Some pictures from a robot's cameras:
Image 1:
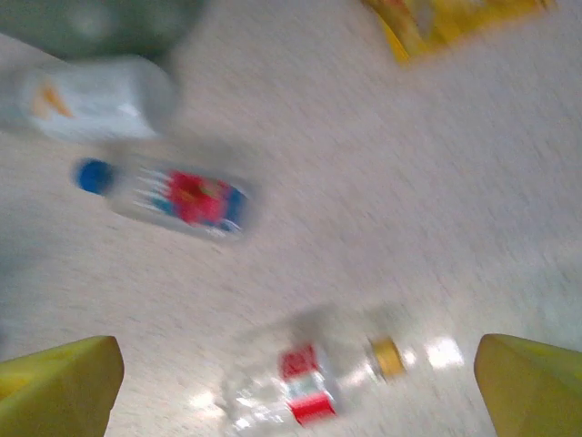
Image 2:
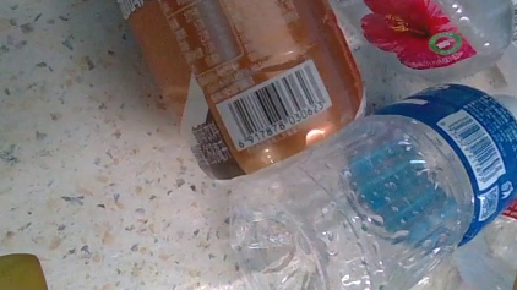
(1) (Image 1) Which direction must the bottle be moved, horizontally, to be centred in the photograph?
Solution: Right
